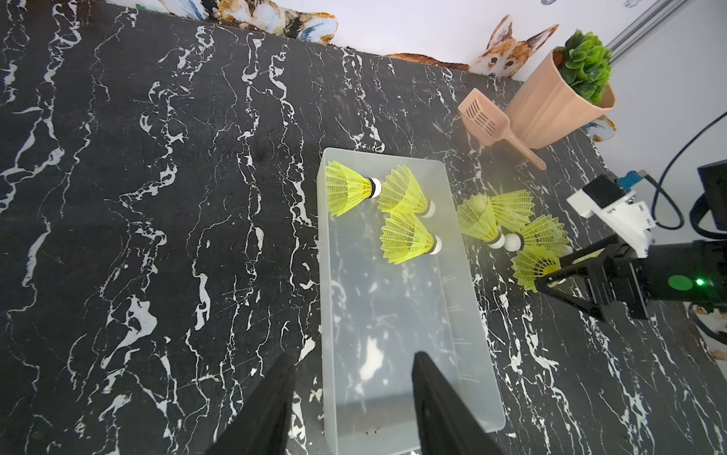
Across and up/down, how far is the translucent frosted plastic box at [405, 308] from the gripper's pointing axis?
Right by 62 millimetres / down by 145 millimetres.
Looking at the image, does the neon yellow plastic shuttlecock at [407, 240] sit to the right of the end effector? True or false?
True.
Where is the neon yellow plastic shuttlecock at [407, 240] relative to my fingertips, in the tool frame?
Right by 62 millimetres / down by 67 millimetres / forward by 199 millimetres.
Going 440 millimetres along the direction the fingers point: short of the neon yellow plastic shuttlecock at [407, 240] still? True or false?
False.
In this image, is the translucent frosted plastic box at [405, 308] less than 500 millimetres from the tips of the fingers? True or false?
True.
